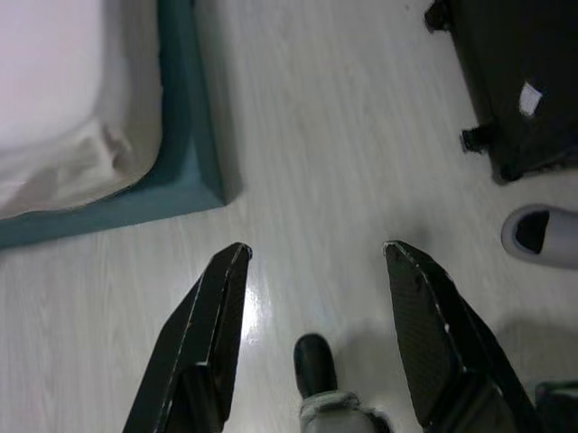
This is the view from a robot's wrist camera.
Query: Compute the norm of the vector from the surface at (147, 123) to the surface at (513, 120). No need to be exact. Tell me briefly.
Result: It's about 563 mm.
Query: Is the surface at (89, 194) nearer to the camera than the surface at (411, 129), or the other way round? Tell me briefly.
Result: The surface at (89, 194) is in front.
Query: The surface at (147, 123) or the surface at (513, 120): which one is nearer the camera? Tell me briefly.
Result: The surface at (147, 123) is closest.
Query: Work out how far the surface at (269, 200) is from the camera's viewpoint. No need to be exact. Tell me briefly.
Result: 730 mm.
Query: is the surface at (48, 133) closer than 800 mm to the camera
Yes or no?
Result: Yes
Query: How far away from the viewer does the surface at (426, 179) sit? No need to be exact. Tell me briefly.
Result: Approximately 727 mm.
